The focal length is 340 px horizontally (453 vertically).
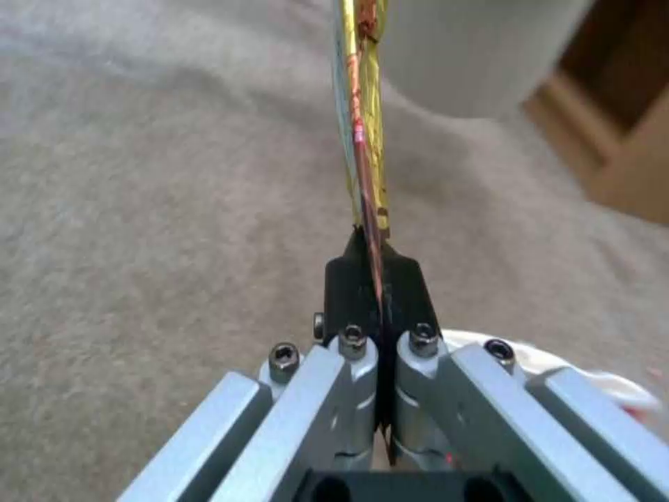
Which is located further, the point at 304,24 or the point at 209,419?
the point at 304,24

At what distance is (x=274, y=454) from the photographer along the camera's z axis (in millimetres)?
61

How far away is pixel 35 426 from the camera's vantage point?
0.541 feet

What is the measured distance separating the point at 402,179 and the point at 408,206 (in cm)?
3.8

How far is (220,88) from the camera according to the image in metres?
0.39

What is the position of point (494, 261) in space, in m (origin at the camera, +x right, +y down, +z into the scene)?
(0.179, 0.007, 0.381)

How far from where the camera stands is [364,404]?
91 millimetres

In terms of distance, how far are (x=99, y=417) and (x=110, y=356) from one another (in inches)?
1.08

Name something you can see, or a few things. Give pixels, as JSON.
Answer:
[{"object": "thin gold-brown snack wrapper", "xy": [364, 105]}]

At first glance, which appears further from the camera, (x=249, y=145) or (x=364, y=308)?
(x=249, y=145)

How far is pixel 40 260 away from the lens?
0.21 m

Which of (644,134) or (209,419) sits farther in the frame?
(644,134)

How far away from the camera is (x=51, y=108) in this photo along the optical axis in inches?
11.04

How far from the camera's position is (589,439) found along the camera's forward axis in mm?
65

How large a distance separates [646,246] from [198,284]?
2.299 ft

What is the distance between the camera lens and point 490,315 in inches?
12.86

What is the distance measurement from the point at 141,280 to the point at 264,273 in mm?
84

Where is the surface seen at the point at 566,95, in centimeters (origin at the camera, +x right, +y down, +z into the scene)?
(45.0, -23.0, 65.6)
